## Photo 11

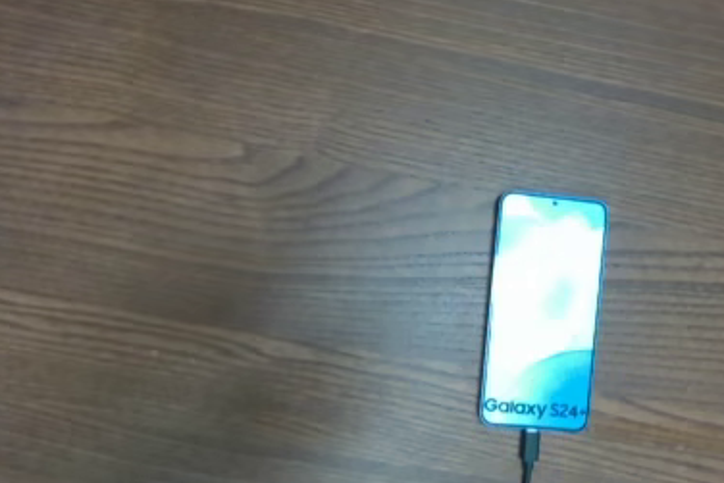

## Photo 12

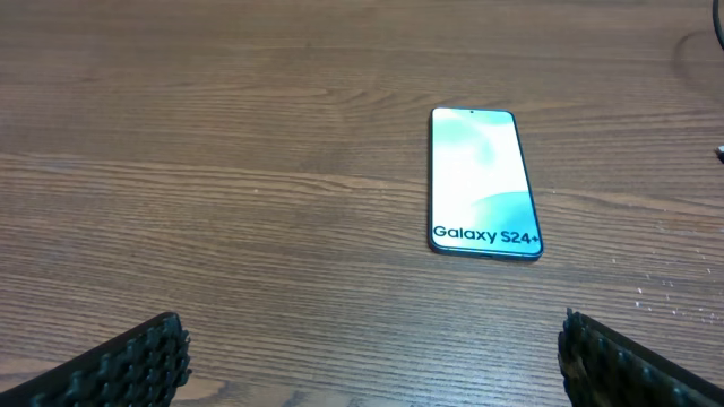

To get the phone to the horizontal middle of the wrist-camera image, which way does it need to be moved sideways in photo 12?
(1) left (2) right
1

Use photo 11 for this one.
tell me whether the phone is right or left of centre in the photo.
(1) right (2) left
1

